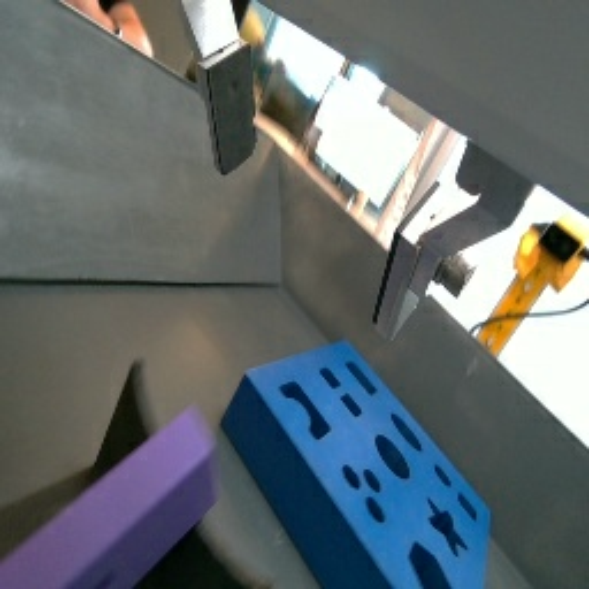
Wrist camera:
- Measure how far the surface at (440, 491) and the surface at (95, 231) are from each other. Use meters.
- 0.408 m
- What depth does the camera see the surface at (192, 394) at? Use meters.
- 0.335 m
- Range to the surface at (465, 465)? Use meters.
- 0.503 m
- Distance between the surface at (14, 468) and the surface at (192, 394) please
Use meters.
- 0.145 m
